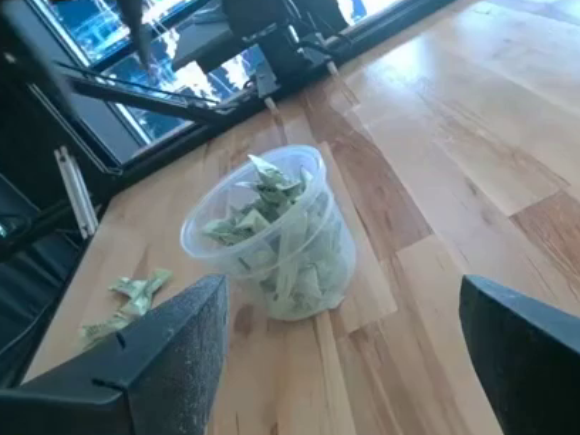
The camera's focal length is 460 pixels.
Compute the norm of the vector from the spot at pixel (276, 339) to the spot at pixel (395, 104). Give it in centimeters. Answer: about 30.4 cm
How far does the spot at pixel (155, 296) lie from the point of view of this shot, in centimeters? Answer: about 44.8 cm
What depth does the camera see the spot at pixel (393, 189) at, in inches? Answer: about 15.1 in
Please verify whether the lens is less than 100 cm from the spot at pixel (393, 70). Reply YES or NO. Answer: YES
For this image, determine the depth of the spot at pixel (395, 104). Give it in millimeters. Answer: about 501 mm
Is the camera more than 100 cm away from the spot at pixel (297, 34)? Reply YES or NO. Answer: NO
